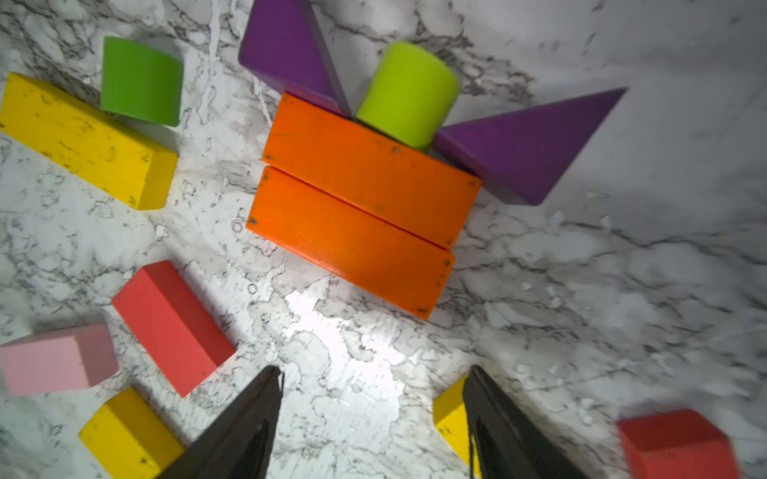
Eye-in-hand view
Query: To centre the yellow bar at <87, 139> by extending the frame, which side should I extend, left or right?
Result: left
Query: Imagine arms parked at each side of the frame. Which arm, right or left, would need to stretch more to reach the yellow bar at <87, 139>?
Result: right
Query: If y coordinates were measured upward from the bottom edge of the photo, which of the red bar at <172, 325> or the purple triangle would have the larger y?
Result: the purple triangle
Query: To set a cup down right next to the red bar at <172, 325>, which side of the image should it go on, left or right?
Result: left
Query: In normalised coordinates running from -1 at the right edge to +1 at the left edge, is the darker green stub at <141, 81>'s horizontal coordinate positive or negative?
Result: positive
Query: If the camera were pointing due north, would the lime-green stub at <408, 93> be west or east of the purple triangle?
Result: east
